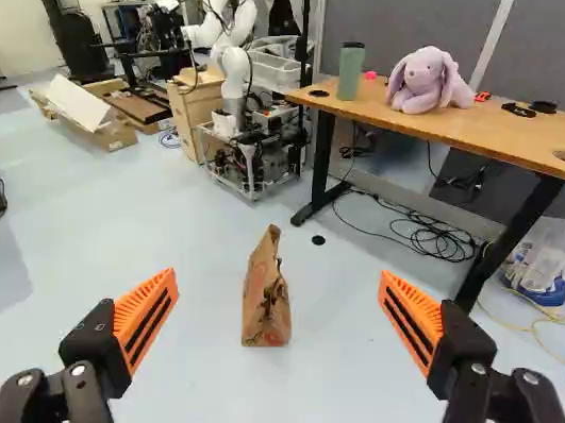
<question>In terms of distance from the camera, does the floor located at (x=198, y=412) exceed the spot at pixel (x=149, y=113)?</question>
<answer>no</answer>
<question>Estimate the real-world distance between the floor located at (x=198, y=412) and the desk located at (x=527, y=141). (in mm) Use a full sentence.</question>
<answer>In the real scene, the floor located at (x=198, y=412) and the desk located at (x=527, y=141) are separated by 1283 mm, point to point.</answer>
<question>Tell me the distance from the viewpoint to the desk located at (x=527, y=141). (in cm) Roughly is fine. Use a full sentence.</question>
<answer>From the viewpoint of this photo, the desk located at (x=527, y=141) is 73 cm away.</answer>
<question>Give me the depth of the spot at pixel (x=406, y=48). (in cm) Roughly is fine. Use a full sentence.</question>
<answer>The camera sees the spot at pixel (x=406, y=48) at a depth of 125 cm.</answer>
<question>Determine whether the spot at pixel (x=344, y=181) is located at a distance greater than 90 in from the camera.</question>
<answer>no</answer>
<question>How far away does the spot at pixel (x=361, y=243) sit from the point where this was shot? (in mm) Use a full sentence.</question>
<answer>The camera sees the spot at pixel (x=361, y=243) at a depth of 1364 mm.</answer>
